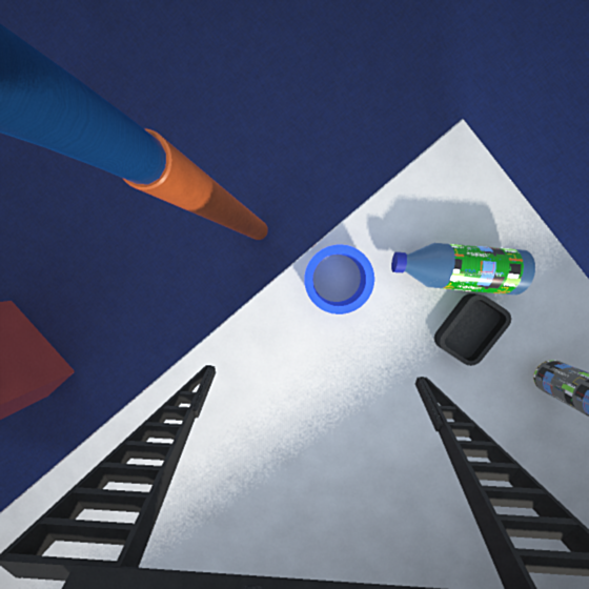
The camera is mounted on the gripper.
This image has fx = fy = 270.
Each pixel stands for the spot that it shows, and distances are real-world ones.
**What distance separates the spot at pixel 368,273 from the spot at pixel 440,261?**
9.3 cm

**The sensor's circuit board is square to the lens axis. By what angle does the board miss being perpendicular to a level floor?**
83 deg

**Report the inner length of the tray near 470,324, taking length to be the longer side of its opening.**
8.6 cm

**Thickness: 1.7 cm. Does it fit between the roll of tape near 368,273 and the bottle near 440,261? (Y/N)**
Y

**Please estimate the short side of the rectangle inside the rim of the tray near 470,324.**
5.7 cm

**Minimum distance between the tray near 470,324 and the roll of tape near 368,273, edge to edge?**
13.0 cm

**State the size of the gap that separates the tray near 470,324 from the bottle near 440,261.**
0.6 cm

